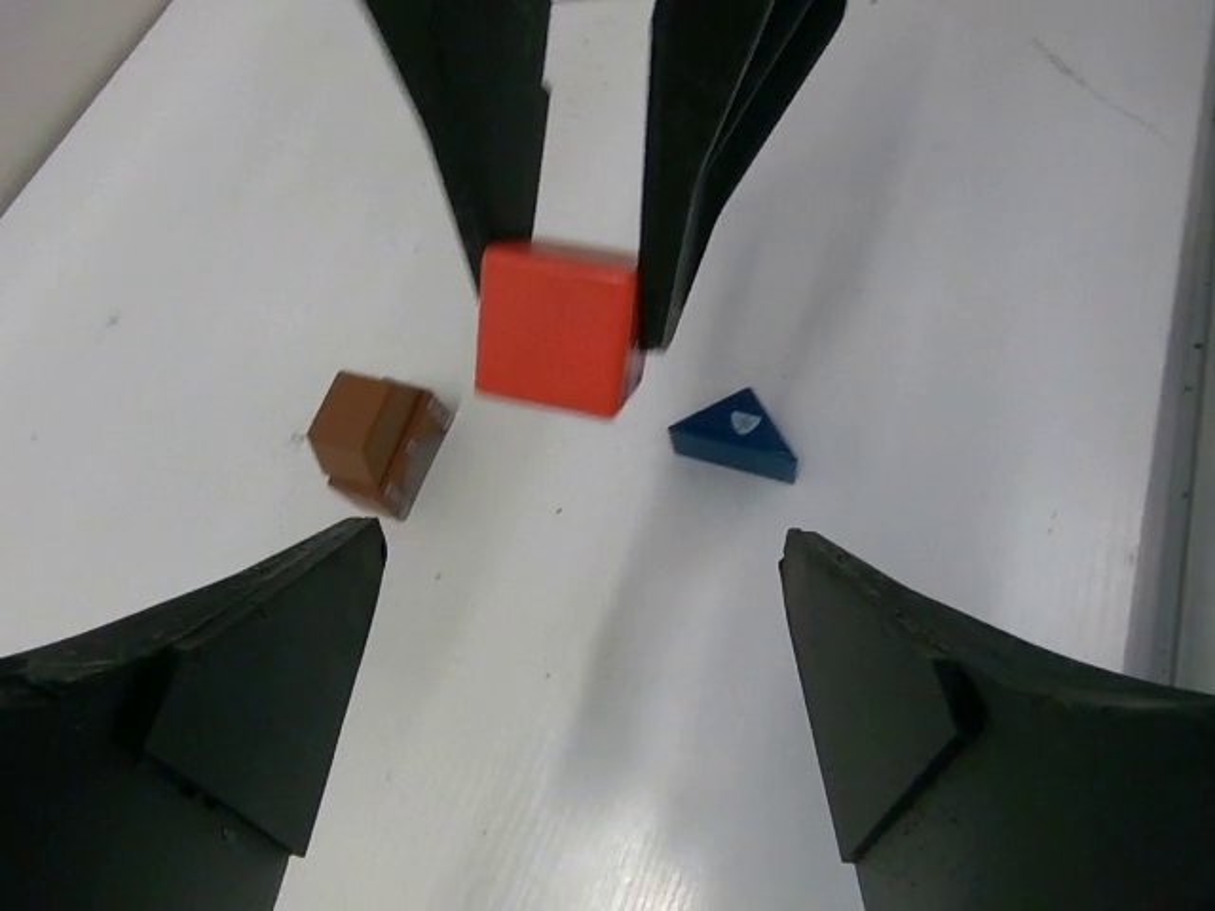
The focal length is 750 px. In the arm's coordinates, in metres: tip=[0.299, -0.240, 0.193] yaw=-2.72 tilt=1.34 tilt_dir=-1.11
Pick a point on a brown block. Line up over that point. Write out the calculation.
Brown block: at (365, 412)
Going straight down, the gripper lands at: (671, 690)
Gap right in the picture ≈ -0.124 m
Gap up in the picture ≈ 0.110 m
Picture right, in the arm's axes = (cos(yaw), sin(yaw)) = (cos(-2.72), sin(-2.72)) = (-0.912, -0.409)
Picture up, in the arm's axes = (-sin(yaw), cos(yaw)) = (0.409, -0.912)
Move = gap right · picture right + gap up · picture up = -0.124 · (-0.912, -0.409) + 0.110 · (0.409, -0.912) = (0.158, -0.050) m
Target = tip + move = (0.299, -0.240) + (0.158, -0.050) = (0.457, -0.290) m
Length of the move = √(0.158² + (-0.050)²) = 0.166 m
Lined up before the move (within 0.02 m)? 0.166 ≥ 0.02, so no
